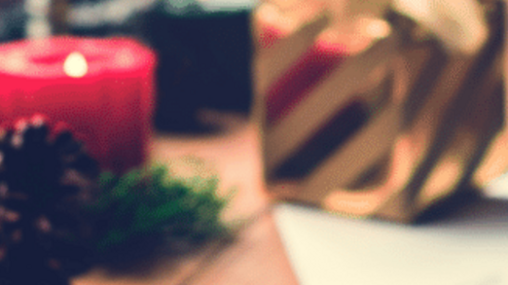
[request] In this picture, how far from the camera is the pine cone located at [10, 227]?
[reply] 52.2 centimetres.
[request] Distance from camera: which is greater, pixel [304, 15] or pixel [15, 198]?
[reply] Pixel [304, 15].
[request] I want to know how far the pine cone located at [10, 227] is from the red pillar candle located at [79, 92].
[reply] 9.6 centimetres.
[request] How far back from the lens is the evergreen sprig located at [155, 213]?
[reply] 61.4 centimetres.
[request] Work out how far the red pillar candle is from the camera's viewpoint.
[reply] 59.1 centimetres.
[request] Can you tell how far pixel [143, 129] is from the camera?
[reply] 62.3 centimetres.
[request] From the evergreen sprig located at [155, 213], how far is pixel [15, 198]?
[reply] 10.7 centimetres.
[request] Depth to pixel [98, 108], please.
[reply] 59.7 centimetres.
